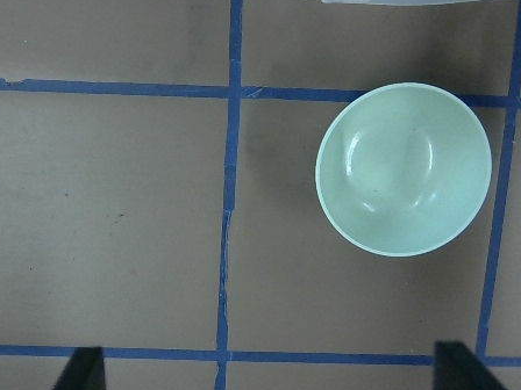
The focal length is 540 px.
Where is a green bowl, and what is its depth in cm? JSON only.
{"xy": [405, 158], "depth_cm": 46.3}
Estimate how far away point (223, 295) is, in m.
0.48
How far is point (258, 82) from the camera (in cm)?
45.4
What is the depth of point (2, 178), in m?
0.46
